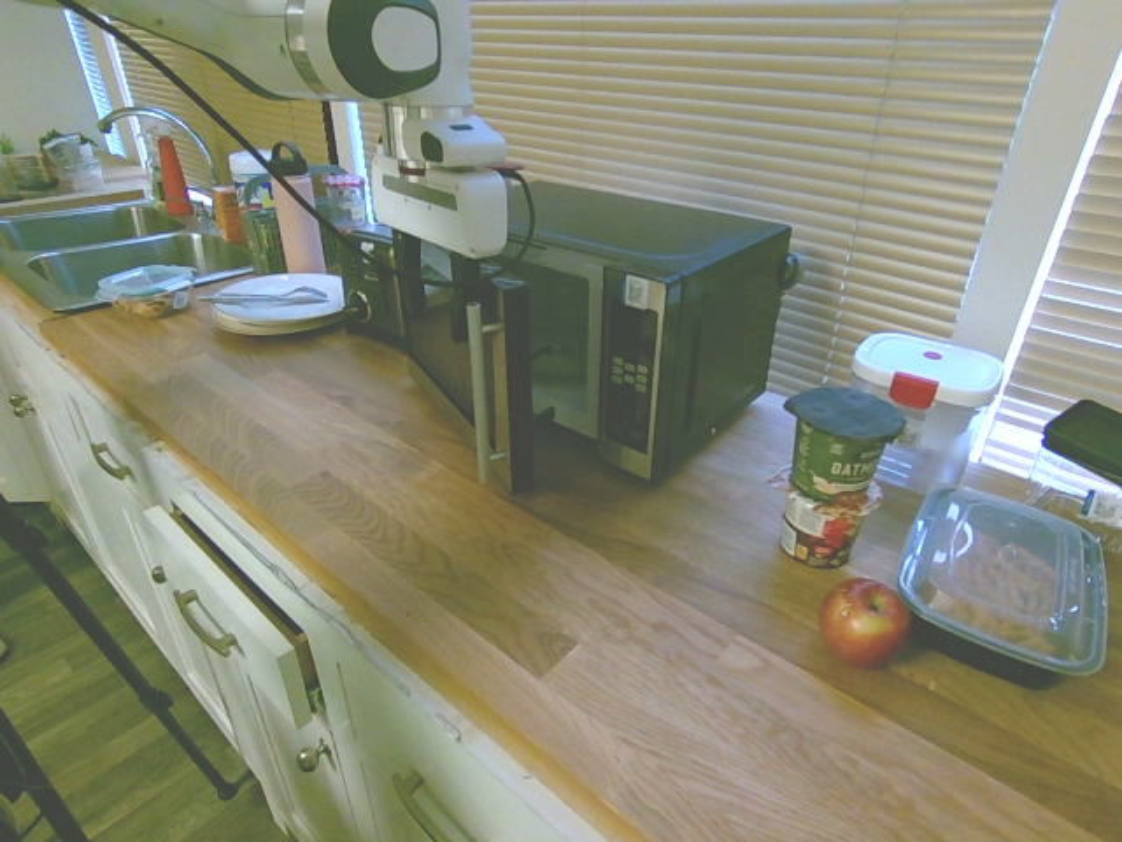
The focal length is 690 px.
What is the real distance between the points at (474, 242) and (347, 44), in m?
0.178
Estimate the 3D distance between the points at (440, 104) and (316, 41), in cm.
12.2
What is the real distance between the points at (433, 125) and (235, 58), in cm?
16.2
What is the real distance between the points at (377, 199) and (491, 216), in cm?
18.7
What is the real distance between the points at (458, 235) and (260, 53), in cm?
20.7
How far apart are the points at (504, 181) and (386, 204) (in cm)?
16.9
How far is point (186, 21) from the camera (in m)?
0.513
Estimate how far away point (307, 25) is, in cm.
50.7
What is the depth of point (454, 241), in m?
0.640
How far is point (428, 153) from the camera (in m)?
0.603
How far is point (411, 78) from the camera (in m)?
0.547
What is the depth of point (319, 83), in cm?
53.9
